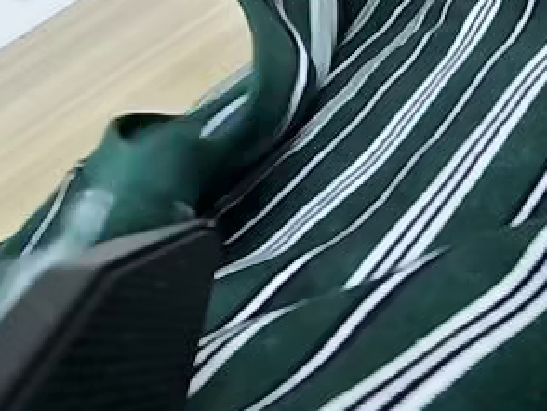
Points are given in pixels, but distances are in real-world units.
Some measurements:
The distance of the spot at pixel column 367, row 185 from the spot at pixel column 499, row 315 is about 55 millimeters.
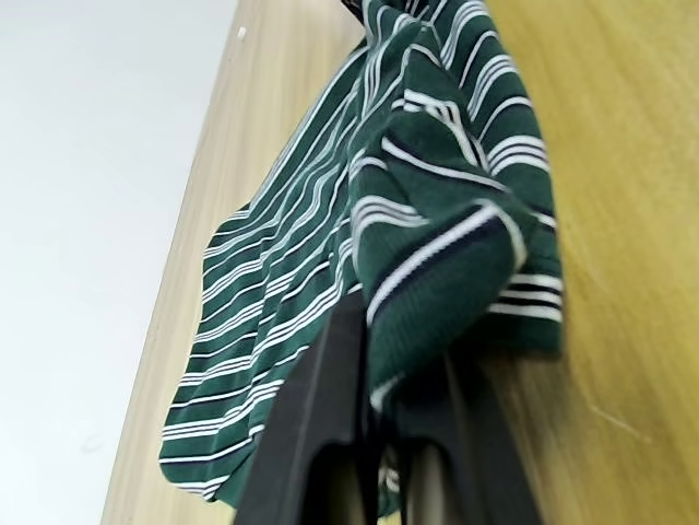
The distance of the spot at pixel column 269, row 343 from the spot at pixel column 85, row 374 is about 512 millimeters.
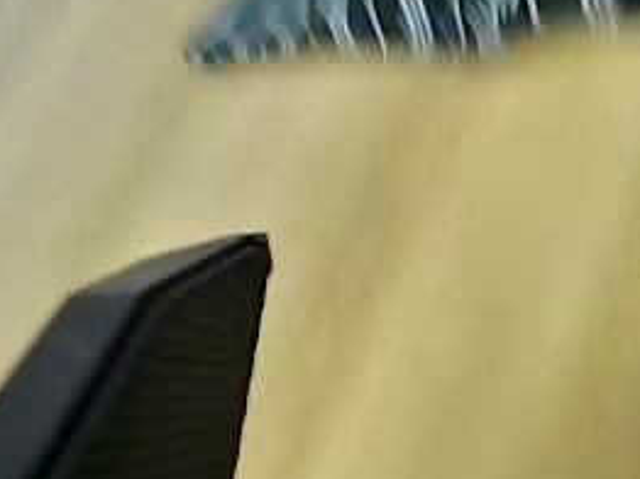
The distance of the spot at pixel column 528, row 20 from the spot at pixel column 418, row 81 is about 39 millimeters.
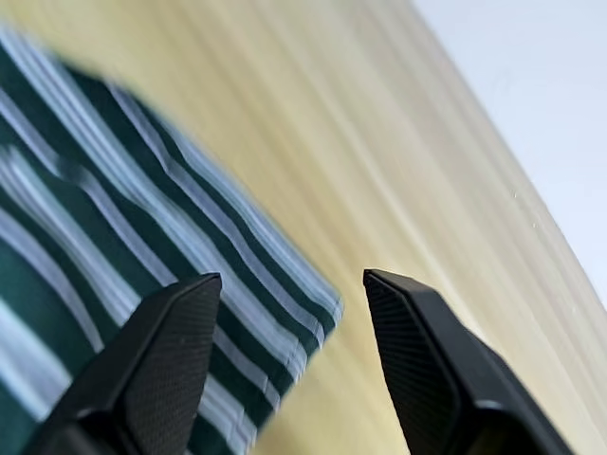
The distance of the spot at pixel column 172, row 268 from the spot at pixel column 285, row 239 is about 61 millimeters.
